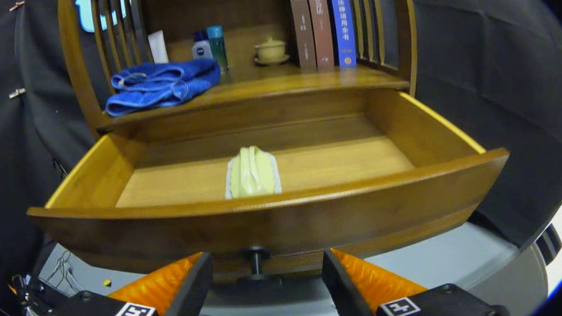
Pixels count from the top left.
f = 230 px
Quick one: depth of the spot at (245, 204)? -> approximately 13.3 cm
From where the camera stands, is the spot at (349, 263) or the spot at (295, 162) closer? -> the spot at (349, 263)
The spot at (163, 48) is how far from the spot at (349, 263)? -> approximately 61.8 cm
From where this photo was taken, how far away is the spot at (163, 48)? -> approximately 47.2 cm
